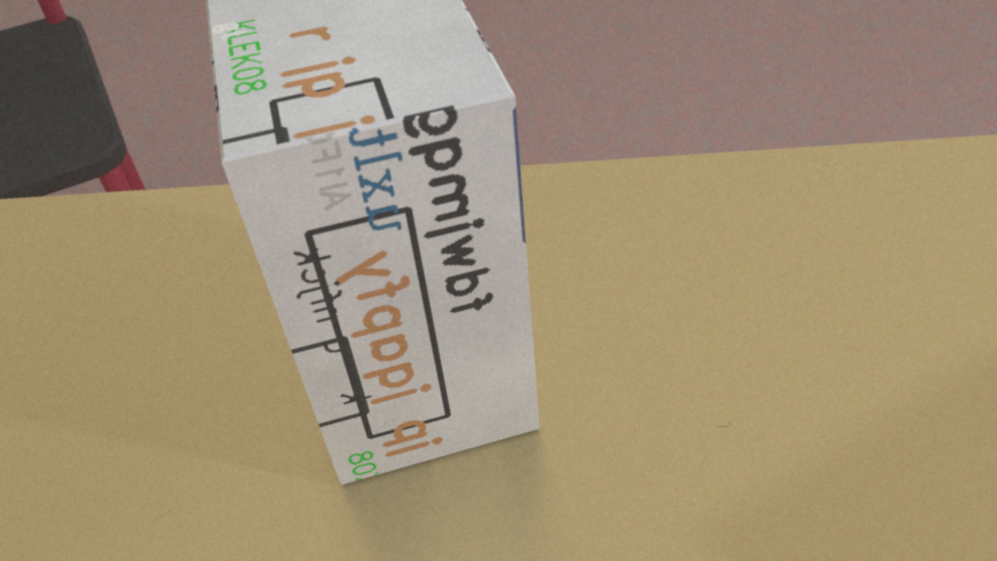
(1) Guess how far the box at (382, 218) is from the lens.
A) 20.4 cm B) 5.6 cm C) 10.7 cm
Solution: A
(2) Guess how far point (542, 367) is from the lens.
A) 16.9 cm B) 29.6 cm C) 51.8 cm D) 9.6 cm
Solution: B
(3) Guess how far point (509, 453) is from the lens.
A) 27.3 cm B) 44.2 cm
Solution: A
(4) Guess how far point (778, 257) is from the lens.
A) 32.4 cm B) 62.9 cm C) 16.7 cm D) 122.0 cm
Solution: A
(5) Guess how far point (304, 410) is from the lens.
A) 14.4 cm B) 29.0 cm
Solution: B
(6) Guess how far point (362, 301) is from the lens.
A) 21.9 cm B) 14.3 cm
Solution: A
